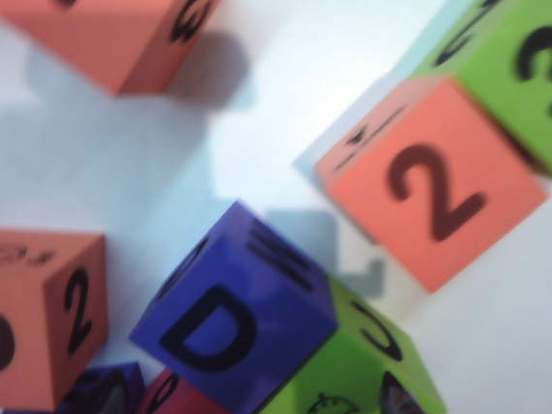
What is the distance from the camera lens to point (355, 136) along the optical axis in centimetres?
15.8

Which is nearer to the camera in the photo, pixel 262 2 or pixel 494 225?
pixel 494 225

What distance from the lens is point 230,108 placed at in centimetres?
17.7

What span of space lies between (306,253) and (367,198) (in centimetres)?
6.4

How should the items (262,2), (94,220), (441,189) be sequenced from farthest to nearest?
(94,220)
(262,2)
(441,189)

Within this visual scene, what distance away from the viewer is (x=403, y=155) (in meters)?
0.13

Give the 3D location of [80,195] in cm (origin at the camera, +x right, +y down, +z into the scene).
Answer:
(-8.1, -0.5, 18.7)

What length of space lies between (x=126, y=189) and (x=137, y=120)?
29mm

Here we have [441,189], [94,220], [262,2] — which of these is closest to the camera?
[441,189]

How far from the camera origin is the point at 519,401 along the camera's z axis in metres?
0.21

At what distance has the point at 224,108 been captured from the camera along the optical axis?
6.99 inches

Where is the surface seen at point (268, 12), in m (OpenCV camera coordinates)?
(-0.003, -0.074, 0.168)

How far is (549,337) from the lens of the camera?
0.663 feet

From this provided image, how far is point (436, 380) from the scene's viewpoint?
0.21 meters

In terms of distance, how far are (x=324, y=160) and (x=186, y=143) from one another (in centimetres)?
5.7

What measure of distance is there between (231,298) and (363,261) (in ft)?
0.24

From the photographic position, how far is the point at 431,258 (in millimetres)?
139

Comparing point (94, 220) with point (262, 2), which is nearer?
point (262, 2)

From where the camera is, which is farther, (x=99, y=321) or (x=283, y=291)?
(x=99, y=321)

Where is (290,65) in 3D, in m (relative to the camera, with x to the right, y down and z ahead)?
(0.006, -0.055, 0.173)

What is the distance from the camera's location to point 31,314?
5.73 inches

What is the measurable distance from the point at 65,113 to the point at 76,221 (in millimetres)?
44

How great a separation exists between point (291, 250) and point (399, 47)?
0.299ft
